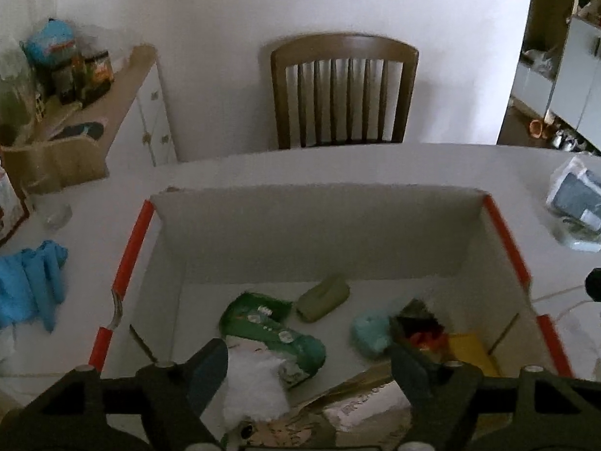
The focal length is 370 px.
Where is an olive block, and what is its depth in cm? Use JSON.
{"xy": [324, 297], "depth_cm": 31.2}
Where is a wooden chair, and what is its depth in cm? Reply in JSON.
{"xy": [343, 90], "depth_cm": 102.1}
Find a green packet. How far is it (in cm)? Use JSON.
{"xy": [274, 338], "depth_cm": 25.6}
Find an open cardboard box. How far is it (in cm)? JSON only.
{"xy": [314, 231], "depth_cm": 29.6}
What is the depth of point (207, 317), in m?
0.31
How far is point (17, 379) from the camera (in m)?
0.25
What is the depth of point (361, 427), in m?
0.20
